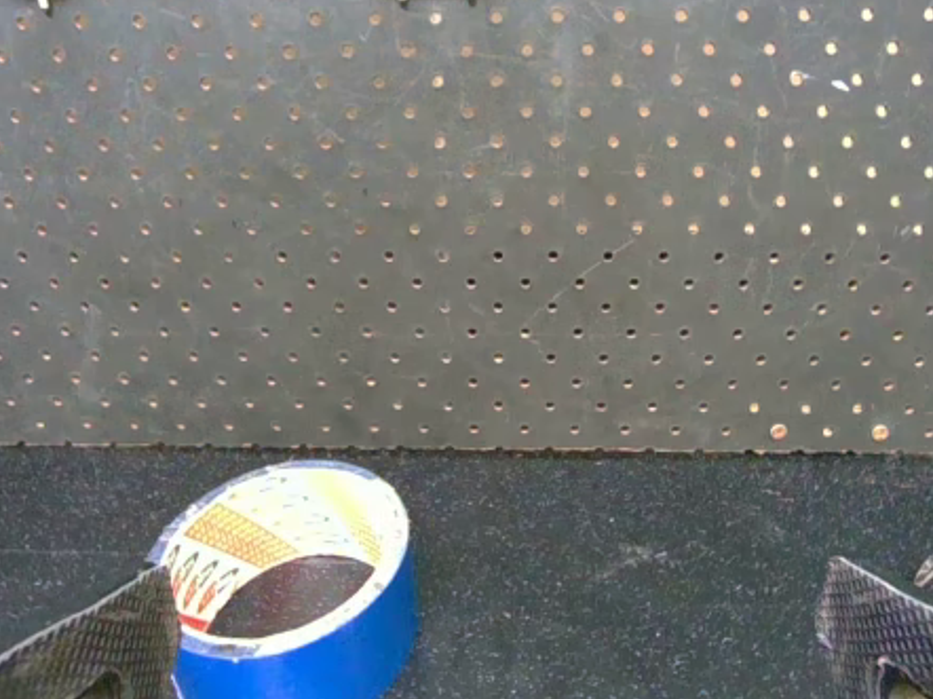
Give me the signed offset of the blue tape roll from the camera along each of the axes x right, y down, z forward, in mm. (-85, 95, 287)
